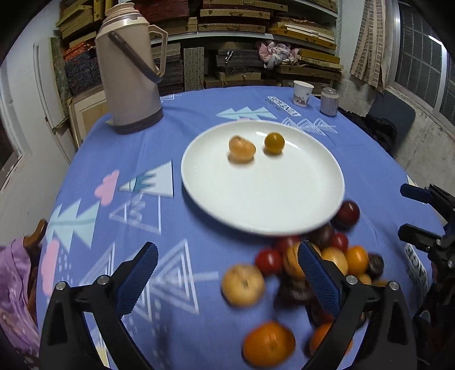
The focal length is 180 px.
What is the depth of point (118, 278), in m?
0.067
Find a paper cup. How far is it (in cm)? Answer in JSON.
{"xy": [303, 93], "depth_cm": 48.4}
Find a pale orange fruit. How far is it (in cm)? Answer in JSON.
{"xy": [242, 148], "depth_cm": 27.3}
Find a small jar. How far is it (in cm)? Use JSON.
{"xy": [329, 101], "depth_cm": 44.7}
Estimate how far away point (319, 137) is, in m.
0.384
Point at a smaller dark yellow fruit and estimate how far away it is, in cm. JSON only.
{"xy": [274, 143], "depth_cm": 29.0}
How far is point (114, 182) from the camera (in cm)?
27.7
